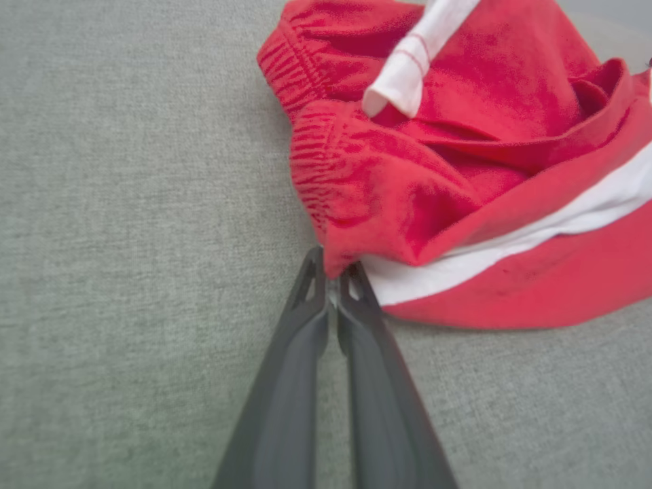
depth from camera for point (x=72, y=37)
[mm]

155 mm.

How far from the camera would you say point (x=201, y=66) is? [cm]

15.8 cm.

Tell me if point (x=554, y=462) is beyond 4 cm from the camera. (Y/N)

Y.

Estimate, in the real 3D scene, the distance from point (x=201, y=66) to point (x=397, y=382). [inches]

6.4 in.

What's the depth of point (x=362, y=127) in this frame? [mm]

95 mm.

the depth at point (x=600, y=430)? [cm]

11.5 cm.

